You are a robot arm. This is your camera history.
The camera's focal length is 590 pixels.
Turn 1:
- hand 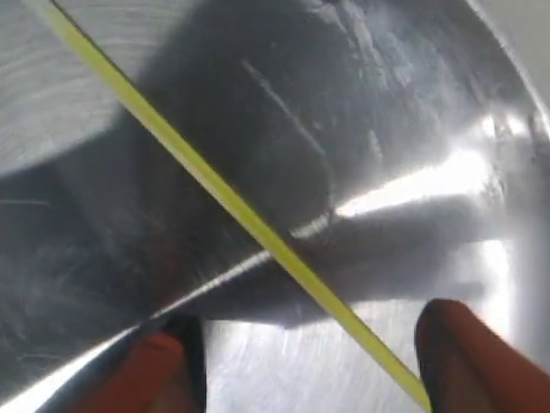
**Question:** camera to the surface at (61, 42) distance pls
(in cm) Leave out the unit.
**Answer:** 16.6

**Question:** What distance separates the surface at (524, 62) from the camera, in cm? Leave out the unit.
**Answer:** 18.3

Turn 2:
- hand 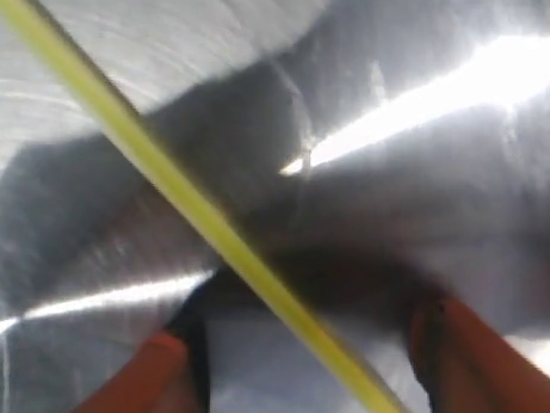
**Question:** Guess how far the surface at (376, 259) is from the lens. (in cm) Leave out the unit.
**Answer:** 11.8

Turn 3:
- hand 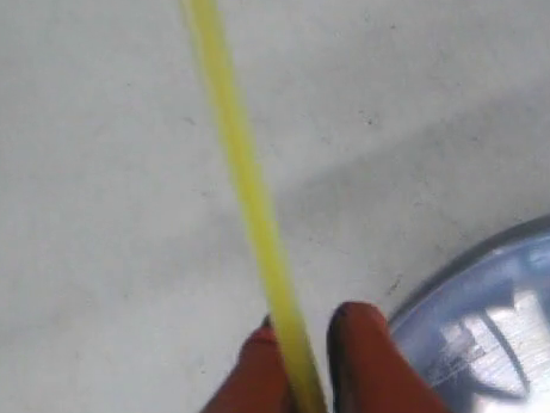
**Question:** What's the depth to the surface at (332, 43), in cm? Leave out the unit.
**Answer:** 30.2

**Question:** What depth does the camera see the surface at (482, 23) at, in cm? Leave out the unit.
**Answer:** 28.2

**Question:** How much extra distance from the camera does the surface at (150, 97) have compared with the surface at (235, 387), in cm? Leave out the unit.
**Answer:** 23.5

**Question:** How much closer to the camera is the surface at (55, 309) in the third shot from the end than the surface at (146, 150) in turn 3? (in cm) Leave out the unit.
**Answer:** 14.3

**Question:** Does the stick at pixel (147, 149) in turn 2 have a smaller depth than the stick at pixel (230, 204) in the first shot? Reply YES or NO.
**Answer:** YES

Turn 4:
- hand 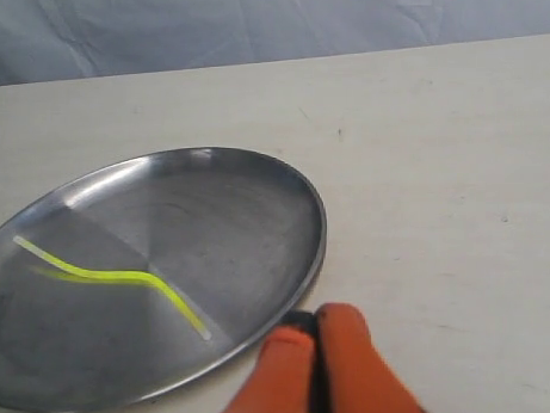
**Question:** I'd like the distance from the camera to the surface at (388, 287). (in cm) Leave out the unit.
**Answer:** 37.0

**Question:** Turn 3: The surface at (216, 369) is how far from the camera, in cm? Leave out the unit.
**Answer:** 28.5

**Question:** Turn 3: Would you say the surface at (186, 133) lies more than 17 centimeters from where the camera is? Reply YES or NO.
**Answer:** YES

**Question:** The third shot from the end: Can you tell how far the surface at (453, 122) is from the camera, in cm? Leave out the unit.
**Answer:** 11.1

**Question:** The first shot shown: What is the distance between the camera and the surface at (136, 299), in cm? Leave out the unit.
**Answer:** 17.6

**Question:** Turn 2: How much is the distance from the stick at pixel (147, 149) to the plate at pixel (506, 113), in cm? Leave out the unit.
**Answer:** 6.8

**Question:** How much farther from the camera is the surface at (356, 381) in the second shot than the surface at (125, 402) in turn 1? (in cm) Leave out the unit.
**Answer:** 4.0

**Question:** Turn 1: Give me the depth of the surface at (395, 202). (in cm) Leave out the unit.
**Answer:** 17.8

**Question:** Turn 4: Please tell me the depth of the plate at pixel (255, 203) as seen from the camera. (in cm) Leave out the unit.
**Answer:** 46.4

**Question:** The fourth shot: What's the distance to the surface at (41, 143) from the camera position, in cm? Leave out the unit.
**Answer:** 63.2

